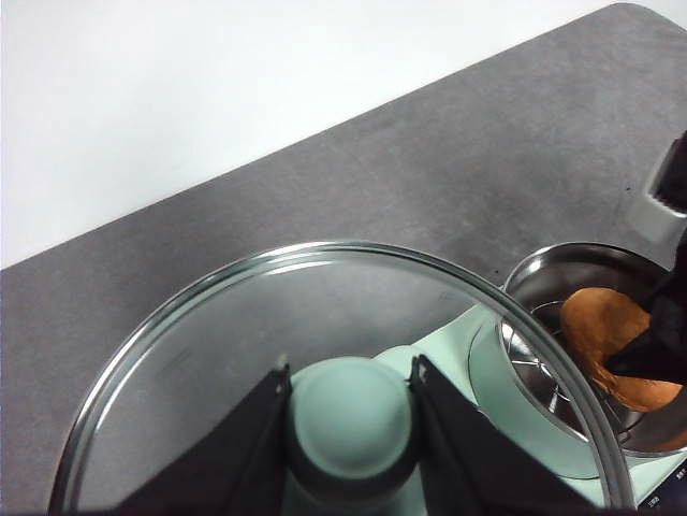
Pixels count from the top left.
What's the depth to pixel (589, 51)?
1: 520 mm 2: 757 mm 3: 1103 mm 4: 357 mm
2
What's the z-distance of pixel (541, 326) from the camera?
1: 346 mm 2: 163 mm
2
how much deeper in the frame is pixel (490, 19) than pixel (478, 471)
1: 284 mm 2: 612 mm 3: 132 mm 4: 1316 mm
2
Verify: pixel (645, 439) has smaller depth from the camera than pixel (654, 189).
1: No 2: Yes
1
